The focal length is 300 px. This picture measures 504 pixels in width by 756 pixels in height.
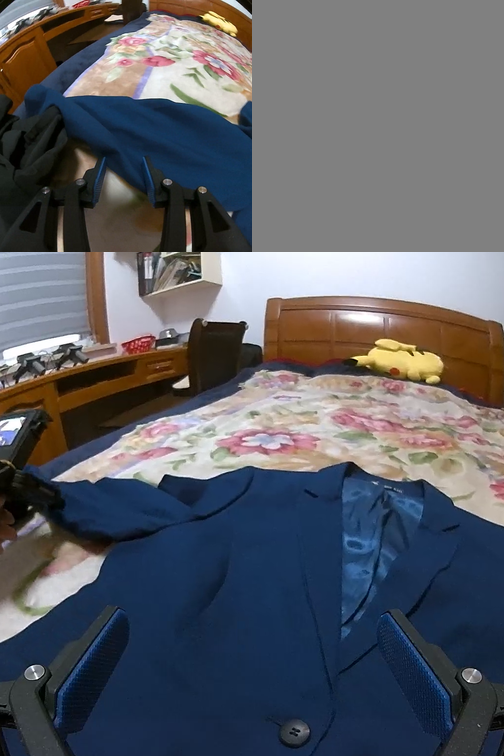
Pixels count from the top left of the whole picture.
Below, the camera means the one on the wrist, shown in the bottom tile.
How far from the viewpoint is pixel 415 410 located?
995 mm

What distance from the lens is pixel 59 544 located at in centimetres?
34.3

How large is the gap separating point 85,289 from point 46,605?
6.627 ft

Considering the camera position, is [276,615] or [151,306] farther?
[151,306]

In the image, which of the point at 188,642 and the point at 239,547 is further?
the point at 239,547

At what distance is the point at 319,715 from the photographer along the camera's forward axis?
151 mm

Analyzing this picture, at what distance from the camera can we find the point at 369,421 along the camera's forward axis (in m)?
0.801

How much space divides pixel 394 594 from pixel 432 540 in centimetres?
11.3

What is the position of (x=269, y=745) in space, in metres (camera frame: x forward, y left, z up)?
(0.135, -0.010, -0.140)

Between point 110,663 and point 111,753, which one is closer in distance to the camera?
point 110,663

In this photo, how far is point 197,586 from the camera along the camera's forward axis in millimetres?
251

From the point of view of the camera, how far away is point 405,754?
11.7cm

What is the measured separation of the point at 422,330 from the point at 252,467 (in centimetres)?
158.2

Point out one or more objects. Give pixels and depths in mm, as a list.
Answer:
- navy blazer (261, 580): 270 mm

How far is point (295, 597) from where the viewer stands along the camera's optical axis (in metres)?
0.250

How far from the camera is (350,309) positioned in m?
1.444

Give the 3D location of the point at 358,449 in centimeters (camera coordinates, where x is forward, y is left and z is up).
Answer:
(58.6, -21.9, 11.4)

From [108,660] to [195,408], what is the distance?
100.9cm
